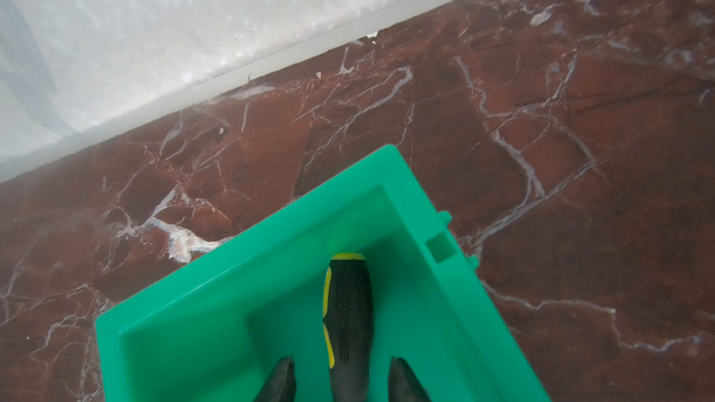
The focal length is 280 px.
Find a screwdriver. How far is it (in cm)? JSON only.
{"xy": [346, 289], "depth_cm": 13.4}
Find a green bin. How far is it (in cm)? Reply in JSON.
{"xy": [195, 340], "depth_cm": 12.4}
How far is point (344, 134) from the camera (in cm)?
18.4
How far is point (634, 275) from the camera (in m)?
0.133
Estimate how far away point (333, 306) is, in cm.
13.5
